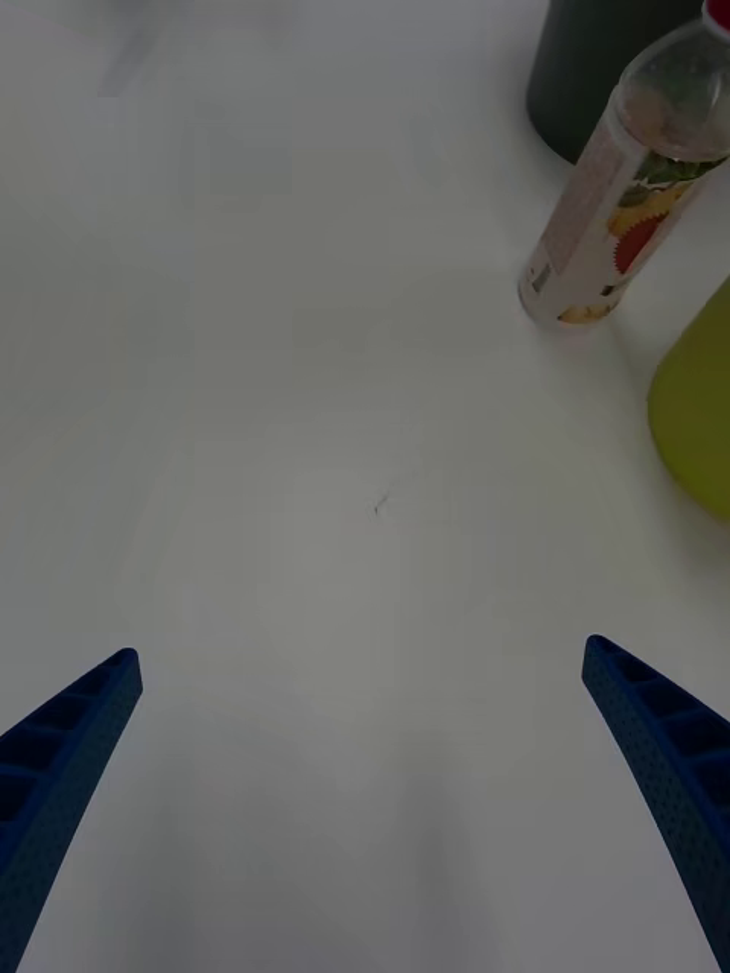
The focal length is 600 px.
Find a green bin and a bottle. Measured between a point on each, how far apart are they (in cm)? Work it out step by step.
Green bin: at (698, 412), depth ≈ 34.4 cm
Bottle: at (627, 190), depth ≈ 30.7 cm
Difference across the image ≈ 12.5 cm
Depth difference = 34.4 - 30.7 = 3.7 cm
Straight-line distance = √(difference across the image² + depth difference²) = √(12.5² + 3.7²) = 13.0 cm
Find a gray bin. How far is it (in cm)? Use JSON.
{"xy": [598, 69], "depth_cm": 41.1}
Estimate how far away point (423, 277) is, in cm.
41.9
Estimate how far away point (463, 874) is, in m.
0.292
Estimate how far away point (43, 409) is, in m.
0.346
